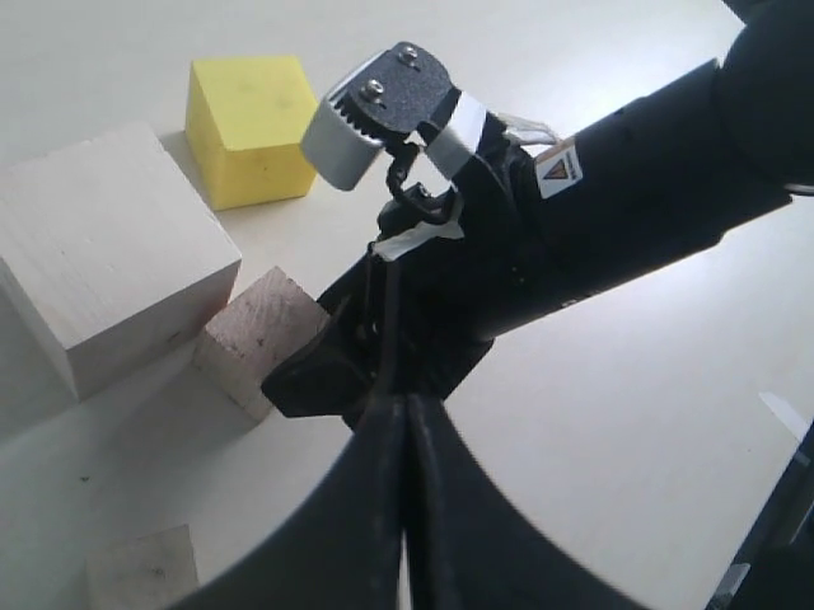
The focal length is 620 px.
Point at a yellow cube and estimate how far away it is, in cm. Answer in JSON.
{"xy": [251, 127], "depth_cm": 33.2}
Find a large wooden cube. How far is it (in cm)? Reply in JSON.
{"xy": [108, 254], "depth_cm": 25.5}
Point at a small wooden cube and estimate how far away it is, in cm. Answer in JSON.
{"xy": [141, 564], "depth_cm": 24.9}
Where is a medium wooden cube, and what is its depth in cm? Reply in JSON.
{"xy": [256, 336], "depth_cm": 29.3}
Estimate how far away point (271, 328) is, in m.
0.30
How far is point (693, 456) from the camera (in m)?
0.42
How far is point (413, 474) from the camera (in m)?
0.10
